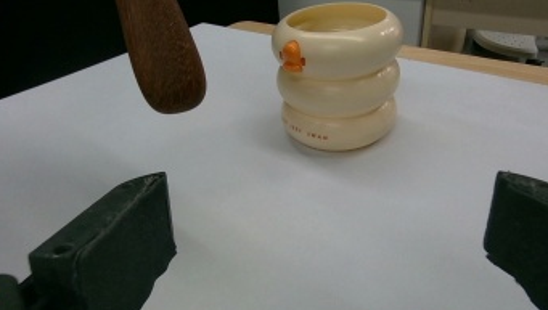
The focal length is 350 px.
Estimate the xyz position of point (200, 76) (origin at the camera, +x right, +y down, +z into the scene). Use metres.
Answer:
(-0.034, -0.037, 0.167)

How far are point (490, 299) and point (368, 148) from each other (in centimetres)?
15.0

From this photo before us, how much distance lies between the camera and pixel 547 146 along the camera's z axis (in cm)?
26.6

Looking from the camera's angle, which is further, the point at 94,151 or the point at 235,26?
the point at 235,26

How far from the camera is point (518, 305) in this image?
0.560ft

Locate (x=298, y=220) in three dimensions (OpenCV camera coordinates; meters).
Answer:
(0.017, 0.046, 0.241)

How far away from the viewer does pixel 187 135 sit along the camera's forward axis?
35.0 centimetres

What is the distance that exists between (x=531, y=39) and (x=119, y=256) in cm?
212.6

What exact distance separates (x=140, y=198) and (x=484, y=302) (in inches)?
7.27

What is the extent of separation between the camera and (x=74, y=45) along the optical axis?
3.112 ft

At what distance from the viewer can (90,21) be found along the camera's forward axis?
96.4 centimetres

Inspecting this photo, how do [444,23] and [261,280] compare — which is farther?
[444,23]

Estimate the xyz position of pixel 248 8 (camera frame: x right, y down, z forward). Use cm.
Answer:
(-9.6, -56.1, 136.1)

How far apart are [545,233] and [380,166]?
0.205m

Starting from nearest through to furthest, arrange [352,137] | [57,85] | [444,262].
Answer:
[444,262] → [352,137] → [57,85]

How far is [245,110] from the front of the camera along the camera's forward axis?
0.378 meters

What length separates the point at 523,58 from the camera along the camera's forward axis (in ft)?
5.278

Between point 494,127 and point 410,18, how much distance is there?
1.276 metres

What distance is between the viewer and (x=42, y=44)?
0.898 meters

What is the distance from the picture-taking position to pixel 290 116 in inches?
11.74

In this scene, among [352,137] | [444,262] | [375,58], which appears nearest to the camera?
[444,262]

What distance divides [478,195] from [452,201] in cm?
2.0

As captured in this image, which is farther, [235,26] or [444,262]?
[235,26]
